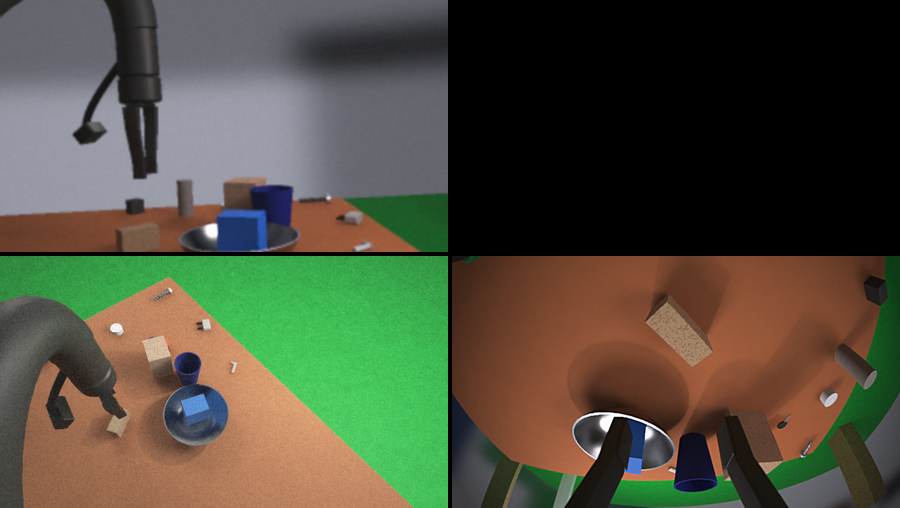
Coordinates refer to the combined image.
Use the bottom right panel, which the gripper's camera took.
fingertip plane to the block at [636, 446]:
2.8 in
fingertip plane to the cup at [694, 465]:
2.3 in
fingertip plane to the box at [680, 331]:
3.3 in
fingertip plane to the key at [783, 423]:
5.0 in
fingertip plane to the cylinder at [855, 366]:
3.0 in
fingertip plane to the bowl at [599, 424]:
4.8 in
